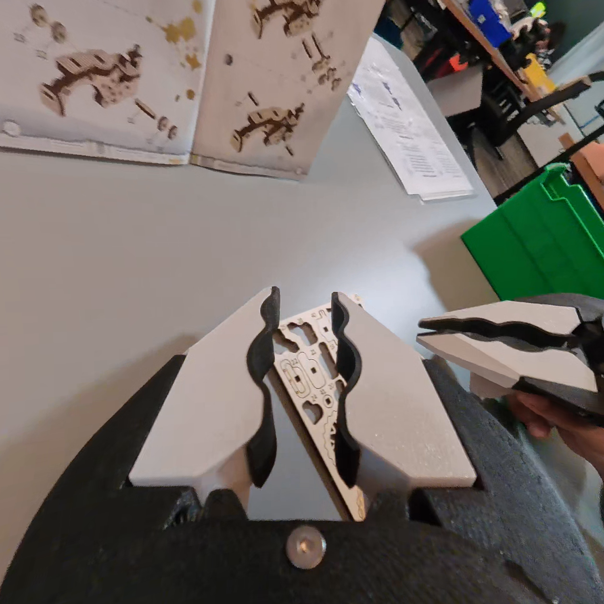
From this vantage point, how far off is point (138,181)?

roughly 17.0 centimeters

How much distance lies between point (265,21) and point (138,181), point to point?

roughly 9.9 centimeters

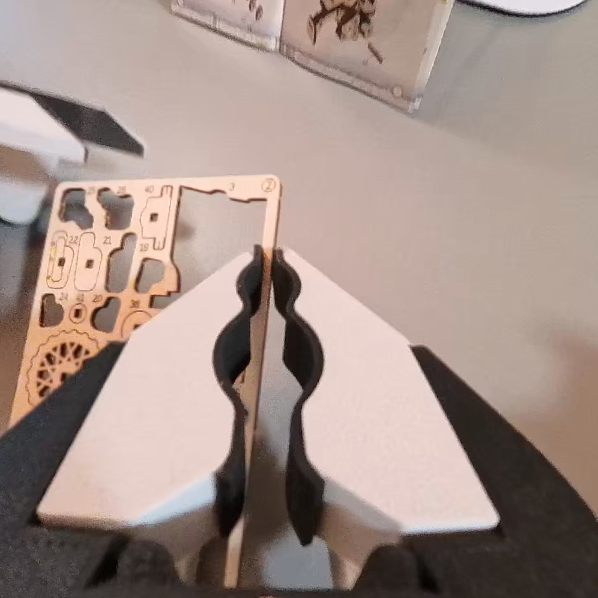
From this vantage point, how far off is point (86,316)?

roughly 14.8 centimeters

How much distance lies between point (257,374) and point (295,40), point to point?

roughly 19.7 centimeters

